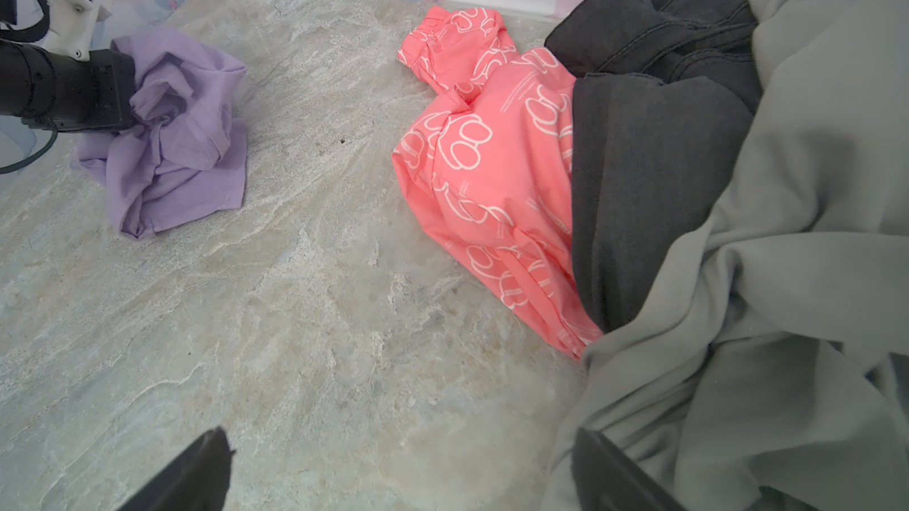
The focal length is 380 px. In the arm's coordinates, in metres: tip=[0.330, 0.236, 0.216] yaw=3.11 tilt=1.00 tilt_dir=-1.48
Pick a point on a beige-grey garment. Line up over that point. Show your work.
Beige-grey garment: pixel (799, 428)
Spot straight below the gripper: (449, 459)
Offset right in the image: about 0.147 m
Offset up in the image: about 0.009 m
Image right, in the arm's axes = (cos(yaw), sin(yaw)) = (cos(3.11), sin(3.11)) = (-1.000, 0.032)
Image up, in the arm's axes = (-sin(yaw), cos(yaw)) = (-0.032, -1.000)
Move = offset right * image right + offset up * image up = 0.147 * (-1.000, 0.032) + 0.009 * (-0.032, -1.000) = (-0.147, -0.004) m
New position = tip + move = (0.330, 0.236) + (-0.147, -0.004) = (0.183, 0.232) m
Length of the move = sqrt((-0.147)^2 + (-0.004)^2) = 0.147 m
Lined up to begin with (within 0.02 m)? 0.147 >= 0.02, so no
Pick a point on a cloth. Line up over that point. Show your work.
Cloth: pixel (168, 166)
Spot straight below the gripper: (449, 459)
Offset right in the image: about -0.280 m
Offset up in the image: about 0.261 m
Image right, in the arm's axes = (cos(yaw), sin(yaw)) = (cos(3.11), sin(3.11)) = (-1.000, 0.032)
Image up, in the arm's axes = (-sin(yaw), cos(yaw)) = (-0.032, -1.000)
Move = offset right * image right + offset up * image up = -0.280 * (-1.000, 0.032) + 0.261 * (-0.032, -1.000) = (0.272, -0.270) m
New position = tip + move = (0.330, 0.236) + (0.272, -0.270) = (0.602, -0.034) m
Length of the move = sqrt(0.272^2 + (-0.270)^2) = 0.383 m
Lined up to begin with (within 0.02 m)? 0.383 >= 0.02, so no
